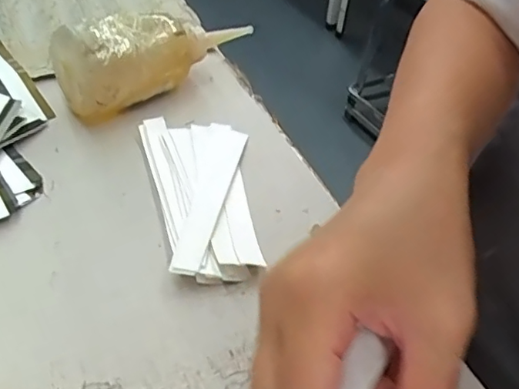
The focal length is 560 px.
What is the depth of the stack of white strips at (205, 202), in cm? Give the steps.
Edge pixels: (191, 123), (214, 283)
Real size: about 10.2 cm
Size in pixels = sqrt((214 - 191)^2 + (283 - 123)^2) = 162 px
Depth = focal length * real size / size in pixels = 560 * 10.2 / 162 = 35.3 cm
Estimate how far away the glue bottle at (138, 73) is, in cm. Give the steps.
Edge pixels: (70, 108), (252, 25)
Real size: about 16.1 cm
Size in pixels = sqrt((252 - 70)^2 + (108 - 25)^2) = 200 px
Depth = focal length * real size / size in pixels = 560 * 16.1 / 200 = 45.1 cm
